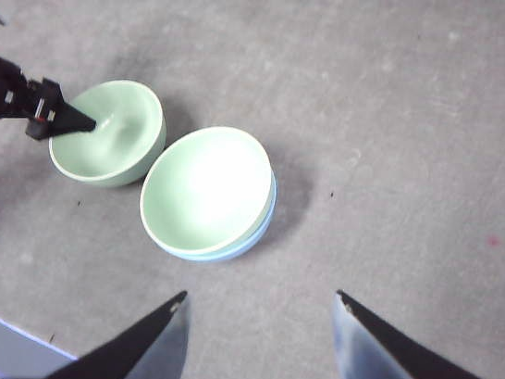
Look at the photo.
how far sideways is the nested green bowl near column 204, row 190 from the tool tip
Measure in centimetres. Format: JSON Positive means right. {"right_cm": -6.2}
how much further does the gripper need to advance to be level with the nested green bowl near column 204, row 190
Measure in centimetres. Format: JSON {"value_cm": 31.9}
